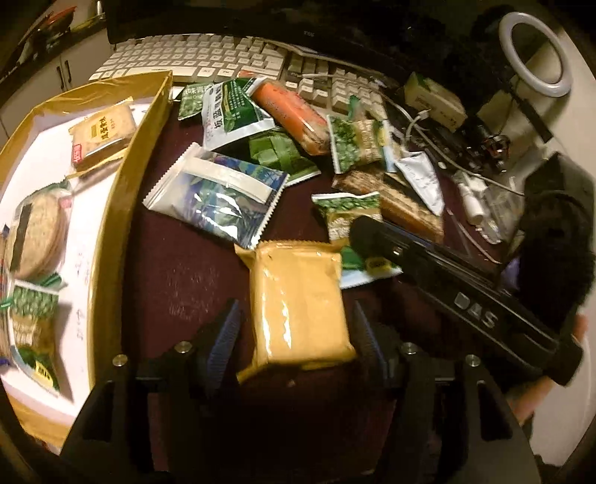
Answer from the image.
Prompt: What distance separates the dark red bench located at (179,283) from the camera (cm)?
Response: 12.4 cm.

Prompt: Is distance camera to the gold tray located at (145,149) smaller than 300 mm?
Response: Yes.

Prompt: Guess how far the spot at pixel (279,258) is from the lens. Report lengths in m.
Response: 0.123 m.

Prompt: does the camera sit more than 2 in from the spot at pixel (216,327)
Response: Yes.

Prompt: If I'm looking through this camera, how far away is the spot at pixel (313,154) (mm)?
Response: 171 mm.

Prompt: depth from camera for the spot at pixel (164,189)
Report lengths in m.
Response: 0.136 m.

